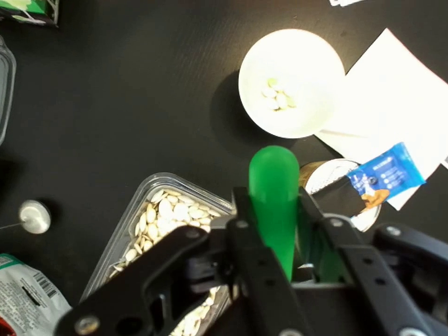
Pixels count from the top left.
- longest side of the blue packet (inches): 2.6
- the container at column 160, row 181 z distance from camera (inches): 13.8
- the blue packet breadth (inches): 1.7
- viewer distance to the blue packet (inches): 14.0
